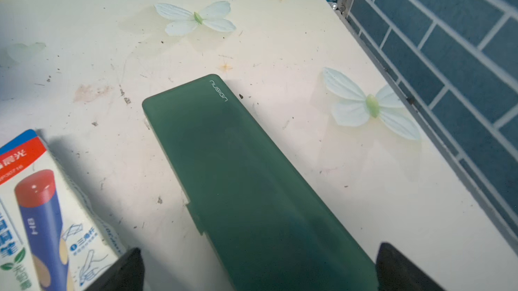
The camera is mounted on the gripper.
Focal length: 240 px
which way in the cam pic up or down so the jaws face the dark green case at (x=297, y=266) Answer: down
How much more forward travel do the fingers need to be level with the dark green case? No need to be exact. Answer: 0.02m
Gripper needs to go left or right to reach the dark green case? Answer: right
